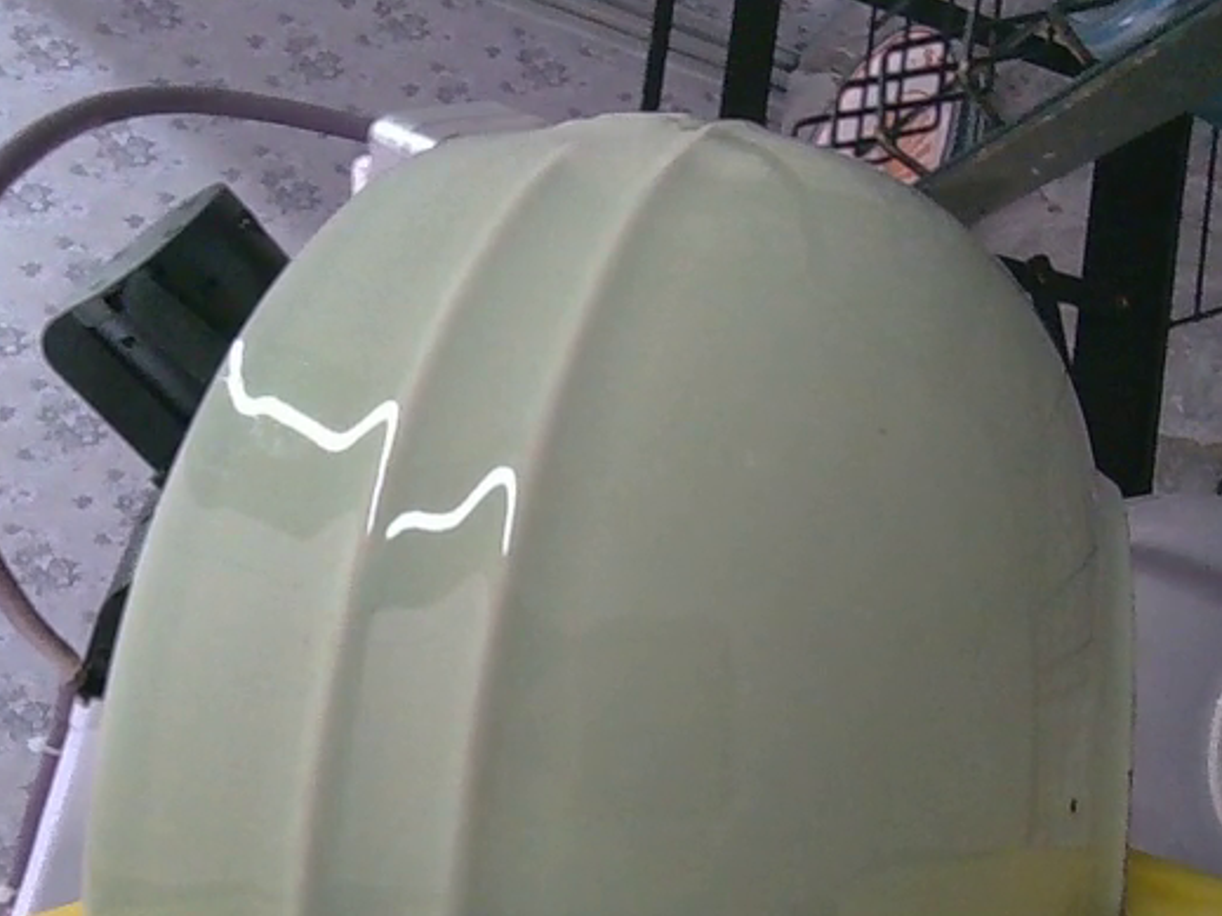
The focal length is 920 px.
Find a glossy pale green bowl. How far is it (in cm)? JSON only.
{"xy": [622, 688], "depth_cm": 6.2}
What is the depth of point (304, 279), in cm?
7.7
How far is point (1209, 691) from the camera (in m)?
0.238
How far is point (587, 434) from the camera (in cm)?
6.5
